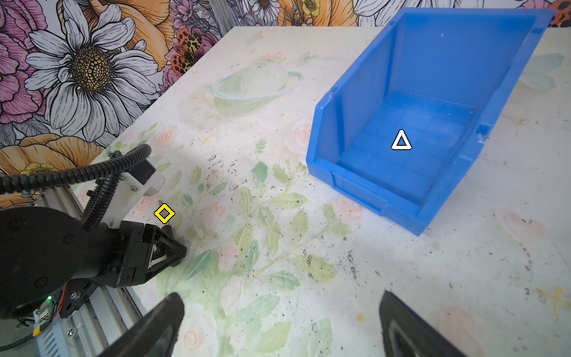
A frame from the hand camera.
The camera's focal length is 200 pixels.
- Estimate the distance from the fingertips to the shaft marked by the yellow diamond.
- About 35.8 cm
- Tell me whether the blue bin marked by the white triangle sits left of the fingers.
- Nope
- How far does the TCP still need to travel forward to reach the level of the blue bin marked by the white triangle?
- About 24.0 cm
